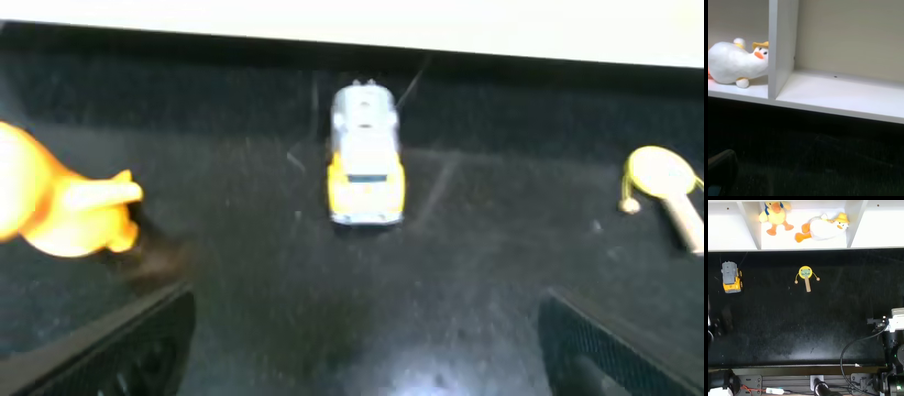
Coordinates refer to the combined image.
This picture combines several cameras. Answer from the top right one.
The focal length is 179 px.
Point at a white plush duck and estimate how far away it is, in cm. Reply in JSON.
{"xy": [733, 62], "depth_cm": 31.1}
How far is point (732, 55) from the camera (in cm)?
31.1
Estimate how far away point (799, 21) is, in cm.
43.4
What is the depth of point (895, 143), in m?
0.388
